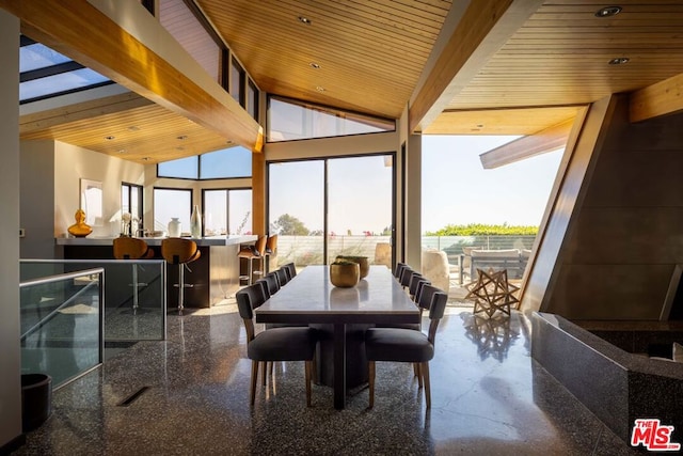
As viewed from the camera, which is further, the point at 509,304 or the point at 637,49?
the point at 509,304

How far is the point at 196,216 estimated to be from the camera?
20.3 ft

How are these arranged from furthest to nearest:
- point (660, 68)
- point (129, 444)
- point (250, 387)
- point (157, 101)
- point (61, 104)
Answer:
point (61, 104), point (157, 101), point (660, 68), point (250, 387), point (129, 444)

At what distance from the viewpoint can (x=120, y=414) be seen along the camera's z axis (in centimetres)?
266

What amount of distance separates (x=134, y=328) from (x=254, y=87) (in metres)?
5.43

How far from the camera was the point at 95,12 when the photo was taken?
3.40 meters

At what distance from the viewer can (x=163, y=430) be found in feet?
8.05

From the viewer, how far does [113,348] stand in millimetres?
4168

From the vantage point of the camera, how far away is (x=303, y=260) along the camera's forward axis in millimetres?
8234

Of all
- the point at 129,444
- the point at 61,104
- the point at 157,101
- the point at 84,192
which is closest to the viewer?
the point at 129,444

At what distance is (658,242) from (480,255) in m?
2.75

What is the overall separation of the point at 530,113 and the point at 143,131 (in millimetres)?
5897

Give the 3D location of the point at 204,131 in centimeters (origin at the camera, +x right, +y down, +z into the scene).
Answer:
(-257, -180, 777)

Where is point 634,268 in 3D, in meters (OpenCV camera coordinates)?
(3.65, 0.50, 5.17)

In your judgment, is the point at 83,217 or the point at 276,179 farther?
the point at 276,179

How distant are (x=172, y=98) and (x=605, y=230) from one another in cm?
540

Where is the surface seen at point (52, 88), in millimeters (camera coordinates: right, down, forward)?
(-3817, -1848, 5488)

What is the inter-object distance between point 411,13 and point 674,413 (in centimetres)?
366

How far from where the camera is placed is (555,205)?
5.55 metres

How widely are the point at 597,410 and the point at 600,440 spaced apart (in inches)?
13.1

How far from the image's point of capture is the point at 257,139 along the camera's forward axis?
318 inches

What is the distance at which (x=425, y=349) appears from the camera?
264 centimetres

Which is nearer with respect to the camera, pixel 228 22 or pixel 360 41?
pixel 360 41
